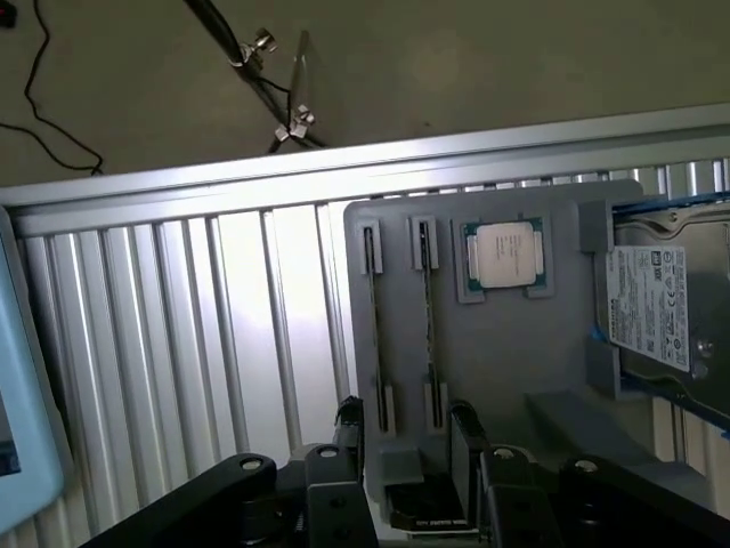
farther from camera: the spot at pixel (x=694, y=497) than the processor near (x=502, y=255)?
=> Nope.
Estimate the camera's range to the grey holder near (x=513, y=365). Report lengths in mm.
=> The grey holder near (x=513, y=365) has a depth from the camera of 312 millimetres.
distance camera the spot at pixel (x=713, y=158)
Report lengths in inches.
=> The distance between the lens and the spot at pixel (x=713, y=158) is 12.3 inches.
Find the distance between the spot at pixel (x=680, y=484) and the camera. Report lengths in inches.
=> The estimated depth of the spot at pixel (x=680, y=484) from the camera is 7.0 inches.
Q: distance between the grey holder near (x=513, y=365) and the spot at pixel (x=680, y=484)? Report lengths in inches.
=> The direct distance between the grey holder near (x=513, y=365) and the spot at pixel (x=680, y=484) works out to 5.5 inches.
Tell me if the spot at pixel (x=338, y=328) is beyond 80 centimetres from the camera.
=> Nope.
